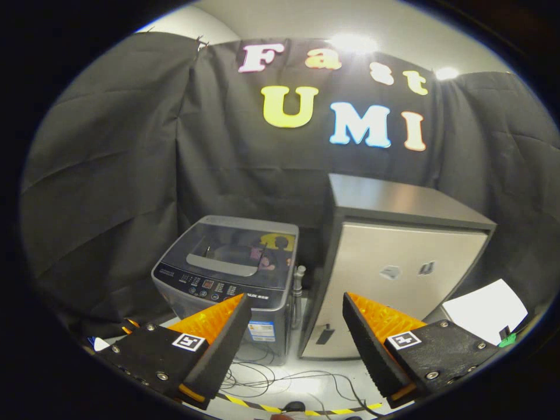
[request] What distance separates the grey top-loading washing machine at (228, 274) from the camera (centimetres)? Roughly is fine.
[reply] Its depth is about 41 centimetres.
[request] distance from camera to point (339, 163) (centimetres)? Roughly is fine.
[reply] The depth is 103 centimetres.
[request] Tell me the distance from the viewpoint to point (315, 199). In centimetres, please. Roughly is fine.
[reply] It's about 109 centimetres away.
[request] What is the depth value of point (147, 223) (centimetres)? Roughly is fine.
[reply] Estimated at 77 centimetres.
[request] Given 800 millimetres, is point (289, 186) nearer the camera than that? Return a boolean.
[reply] False
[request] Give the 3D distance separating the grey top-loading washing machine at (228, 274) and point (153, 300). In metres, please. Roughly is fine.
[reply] Just about 0.75 metres.
